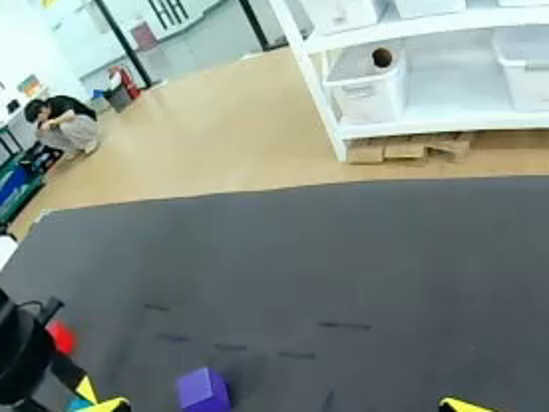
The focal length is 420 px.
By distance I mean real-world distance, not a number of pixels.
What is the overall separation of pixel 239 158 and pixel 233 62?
1993mm

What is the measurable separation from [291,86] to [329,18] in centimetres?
144.4

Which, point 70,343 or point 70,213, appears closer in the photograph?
point 70,343

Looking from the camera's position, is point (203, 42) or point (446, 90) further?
point (203, 42)

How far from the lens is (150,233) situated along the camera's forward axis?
1.867 ft

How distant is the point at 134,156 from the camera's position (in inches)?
124.48

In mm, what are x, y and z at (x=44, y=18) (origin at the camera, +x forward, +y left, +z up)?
(4514, 2988, 2523)

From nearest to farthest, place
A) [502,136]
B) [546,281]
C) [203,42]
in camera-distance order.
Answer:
[546,281] → [502,136] → [203,42]

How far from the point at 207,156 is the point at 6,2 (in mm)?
4291

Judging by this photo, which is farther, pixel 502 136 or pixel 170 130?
pixel 170 130

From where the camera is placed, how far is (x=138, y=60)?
4502 mm

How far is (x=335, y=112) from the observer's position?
6.126 feet

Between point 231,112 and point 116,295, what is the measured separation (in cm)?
255.0

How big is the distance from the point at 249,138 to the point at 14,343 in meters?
2.304

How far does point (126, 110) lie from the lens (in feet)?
14.586

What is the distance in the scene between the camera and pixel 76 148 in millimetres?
3821

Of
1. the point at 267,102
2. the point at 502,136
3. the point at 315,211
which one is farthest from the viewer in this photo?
the point at 267,102

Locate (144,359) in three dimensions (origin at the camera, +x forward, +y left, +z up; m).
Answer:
(0.392, 0.134, -0.152)

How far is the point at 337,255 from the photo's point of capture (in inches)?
15.37

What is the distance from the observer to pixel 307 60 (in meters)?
1.588

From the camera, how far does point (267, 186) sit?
199.6 centimetres

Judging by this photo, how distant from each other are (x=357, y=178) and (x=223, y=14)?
9.493 ft

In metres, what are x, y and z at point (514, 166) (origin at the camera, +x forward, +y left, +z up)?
(1.392, -0.890, 0.173)
